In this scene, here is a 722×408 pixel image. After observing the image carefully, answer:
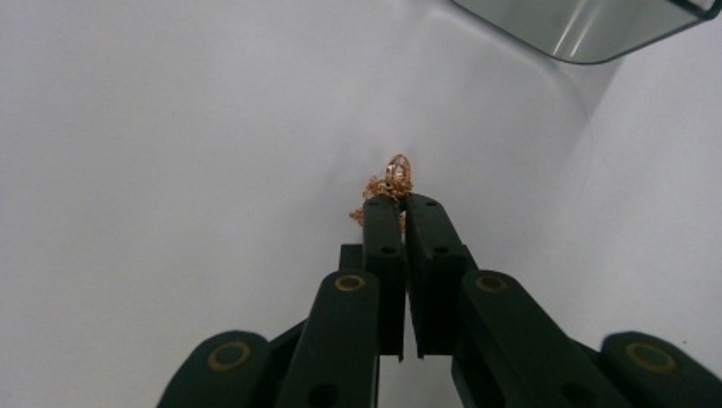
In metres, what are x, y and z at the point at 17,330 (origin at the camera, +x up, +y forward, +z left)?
(-0.042, 0.122, 0.114)

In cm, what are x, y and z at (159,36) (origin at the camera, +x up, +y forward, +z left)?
(5.2, 11.4, 6.3)

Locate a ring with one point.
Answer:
[392, 177]

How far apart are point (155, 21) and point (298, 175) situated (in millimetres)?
65

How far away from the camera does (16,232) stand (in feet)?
0.389

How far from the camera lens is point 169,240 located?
0.120 metres

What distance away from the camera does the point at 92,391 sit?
125 millimetres

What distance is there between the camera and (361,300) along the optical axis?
6.6 cm

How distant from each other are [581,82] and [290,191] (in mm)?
101

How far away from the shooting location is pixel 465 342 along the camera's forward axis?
0.236ft

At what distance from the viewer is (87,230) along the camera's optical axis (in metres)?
0.119

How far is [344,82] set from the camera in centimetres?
11.7

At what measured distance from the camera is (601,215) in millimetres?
124

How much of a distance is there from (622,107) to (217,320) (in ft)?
0.497

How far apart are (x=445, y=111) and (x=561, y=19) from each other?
43 millimetres
